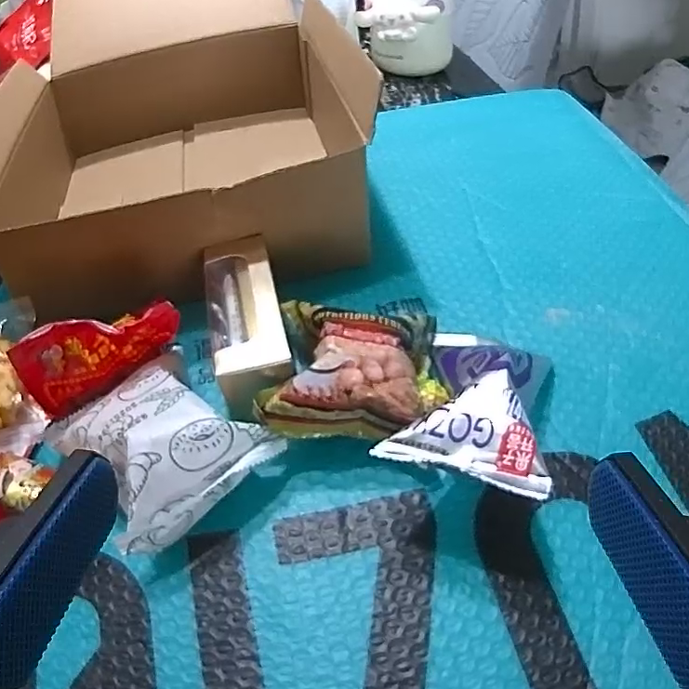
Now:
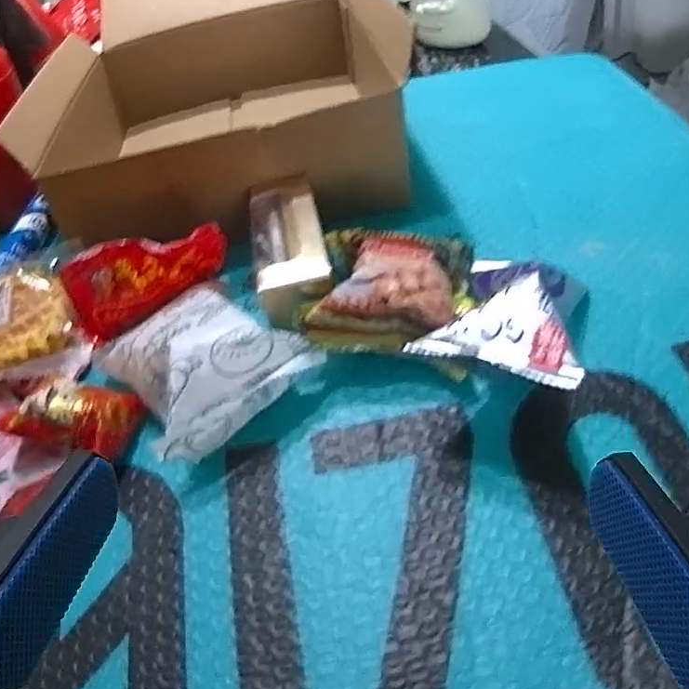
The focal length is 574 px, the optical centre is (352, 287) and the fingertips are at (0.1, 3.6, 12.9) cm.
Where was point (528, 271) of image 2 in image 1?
[496, 363]
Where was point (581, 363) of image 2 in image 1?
[545, 446]
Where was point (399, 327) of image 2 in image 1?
[362, 416]
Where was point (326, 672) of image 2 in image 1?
out of view
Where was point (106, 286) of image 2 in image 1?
[57, 363]
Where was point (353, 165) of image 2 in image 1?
[312, 224]
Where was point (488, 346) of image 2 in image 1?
[456, 449]
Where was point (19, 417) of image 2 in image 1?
out of view
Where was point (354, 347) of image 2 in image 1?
[315, 434]
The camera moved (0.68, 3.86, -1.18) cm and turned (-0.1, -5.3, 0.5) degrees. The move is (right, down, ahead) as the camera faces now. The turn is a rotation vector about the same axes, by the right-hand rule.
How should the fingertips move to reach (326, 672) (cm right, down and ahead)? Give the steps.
In image 1: out of view, so can't triangulate
Depth ≈ 17.1 cm
Right of the camera ≈ -0.9 cm
Down from the camera ≈ 13.7 cm
From the fingertips = (right, down, depth) - fingertips = (-0.9, 13.7, 17.1) - (0.1, 3.6, 12.9) = (-1.0, 10.1, 4.2) cm
Between the fingers? no
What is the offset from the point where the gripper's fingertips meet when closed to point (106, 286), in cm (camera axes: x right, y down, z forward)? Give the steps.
In image 1: (57, 363)
Lens distortion: too large to triangulate
Depth ≈ 27.5 cm
Right of the camera ≈ -12.6 cm
Down from the camera ≈ 0.0 cm
From the fingertips = (right, down, depth) - fingertips = (-12.6, 0.0, 27.5) - (0.1, 3.6, 12.9) = (-12.7, -3.6, 14.6) cm
Between the fingers? no
